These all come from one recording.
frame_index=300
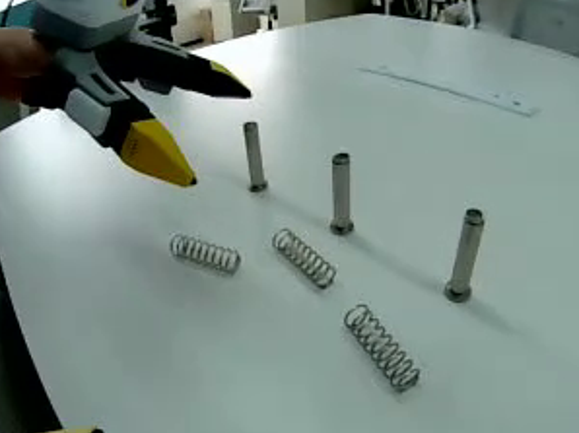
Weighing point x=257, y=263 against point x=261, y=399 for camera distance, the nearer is point x=261, y=399.
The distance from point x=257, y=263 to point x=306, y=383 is 9.8 centimeters.
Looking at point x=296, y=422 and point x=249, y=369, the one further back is point x=249, y=369.
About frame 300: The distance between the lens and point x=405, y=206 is 30.9 centimeters.
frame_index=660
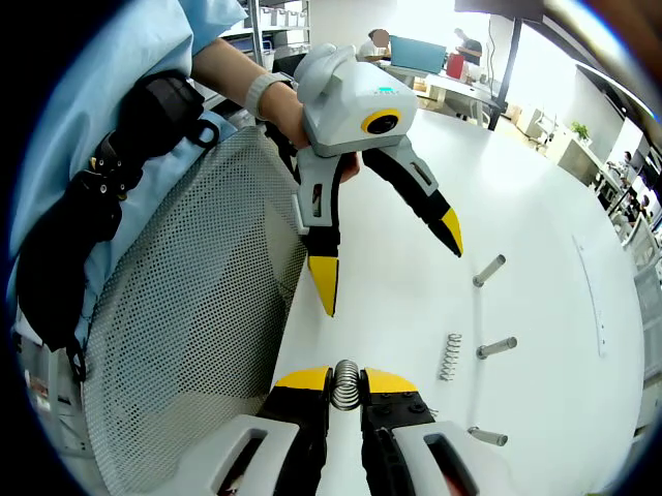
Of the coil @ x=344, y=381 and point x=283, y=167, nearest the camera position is the coil @ x=344, y=381.
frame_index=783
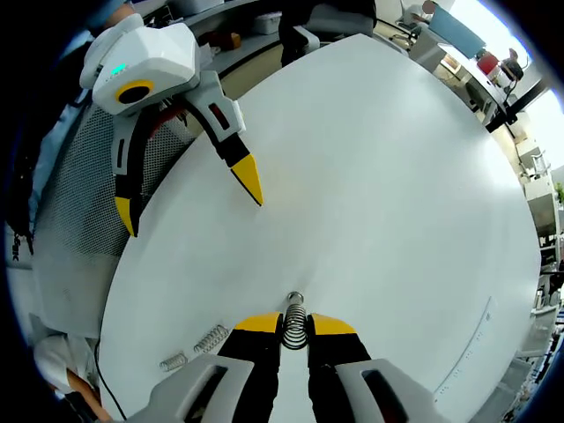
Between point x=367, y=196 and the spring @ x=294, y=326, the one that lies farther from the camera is point x=367, y=196.
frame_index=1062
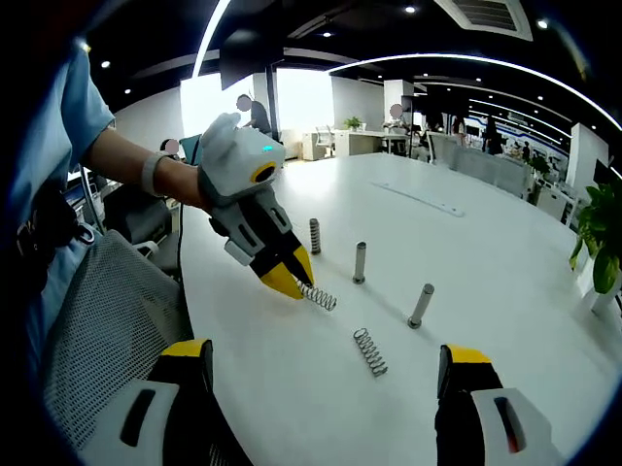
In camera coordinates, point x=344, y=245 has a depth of 34.3 centimeters.
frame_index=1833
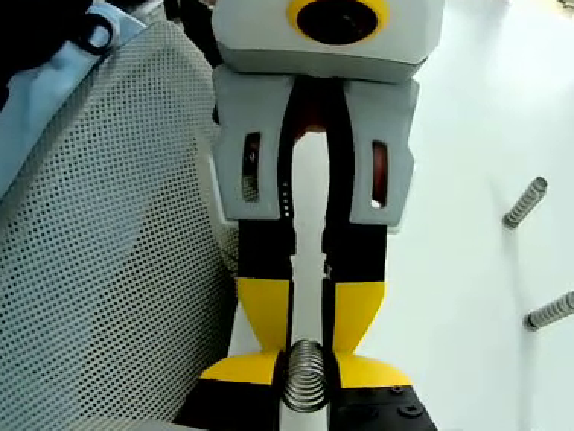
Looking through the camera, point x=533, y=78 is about 33.2 centimeters away.
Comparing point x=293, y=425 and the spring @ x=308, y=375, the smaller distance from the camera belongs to the spring @ x=308, y=375.
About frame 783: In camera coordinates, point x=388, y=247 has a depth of 19.5 centimeters.
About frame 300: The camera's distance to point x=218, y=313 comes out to 23.6 centimeters.
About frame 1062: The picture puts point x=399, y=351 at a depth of 18.0 centimeters.
